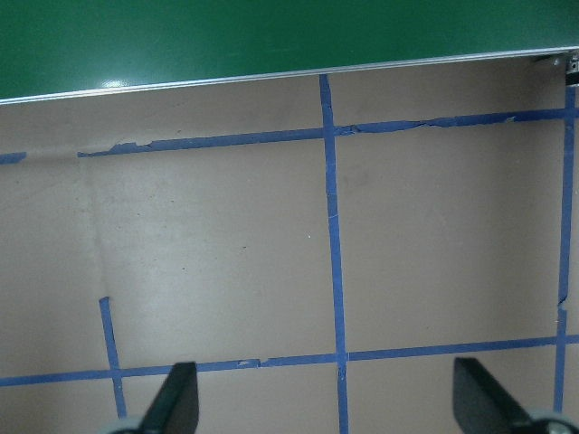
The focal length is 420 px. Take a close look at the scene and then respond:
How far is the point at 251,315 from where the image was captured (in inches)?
17.68

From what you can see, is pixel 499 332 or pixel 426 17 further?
pixel 499 332

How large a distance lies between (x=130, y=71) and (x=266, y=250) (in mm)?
208

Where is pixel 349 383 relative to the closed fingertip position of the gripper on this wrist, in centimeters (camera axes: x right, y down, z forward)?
(5.2, 12.6, 30.3)

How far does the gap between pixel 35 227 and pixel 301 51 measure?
0.321 meters

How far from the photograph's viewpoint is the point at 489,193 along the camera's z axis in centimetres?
42.7

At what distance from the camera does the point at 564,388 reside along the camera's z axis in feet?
1.526

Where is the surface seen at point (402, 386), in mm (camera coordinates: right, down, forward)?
(122, 187, 464)

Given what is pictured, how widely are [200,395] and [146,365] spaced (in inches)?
2.68

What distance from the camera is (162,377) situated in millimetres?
462

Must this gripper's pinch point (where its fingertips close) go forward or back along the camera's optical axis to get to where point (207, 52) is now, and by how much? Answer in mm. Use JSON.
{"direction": "forward", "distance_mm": 174}

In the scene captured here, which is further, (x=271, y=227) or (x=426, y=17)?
(x=271, y=227)

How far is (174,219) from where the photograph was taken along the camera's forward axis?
1.413ft

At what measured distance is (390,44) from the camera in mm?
332

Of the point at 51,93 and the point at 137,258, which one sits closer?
the point at 51,93

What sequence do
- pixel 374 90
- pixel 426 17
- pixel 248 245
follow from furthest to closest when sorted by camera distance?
pixel 248 245 → pixel 374 90 → pixel 426 17

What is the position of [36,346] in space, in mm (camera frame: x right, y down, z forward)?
(-276, 141, 454)

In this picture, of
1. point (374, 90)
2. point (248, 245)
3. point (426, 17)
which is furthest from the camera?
point (248, 245)

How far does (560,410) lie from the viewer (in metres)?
0.470

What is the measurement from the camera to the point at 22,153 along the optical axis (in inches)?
16.45

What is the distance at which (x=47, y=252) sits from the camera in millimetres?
436

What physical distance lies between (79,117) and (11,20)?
0.100 meters

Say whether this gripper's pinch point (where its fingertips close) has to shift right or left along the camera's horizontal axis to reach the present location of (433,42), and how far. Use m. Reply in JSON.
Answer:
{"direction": "right", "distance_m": 0.101}

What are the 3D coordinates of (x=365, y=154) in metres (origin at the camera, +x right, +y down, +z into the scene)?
(0.074, -0.063, 0.419)

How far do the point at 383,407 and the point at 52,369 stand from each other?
0.367 metres

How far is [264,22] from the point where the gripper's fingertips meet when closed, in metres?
0.273

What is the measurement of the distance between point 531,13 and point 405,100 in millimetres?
122
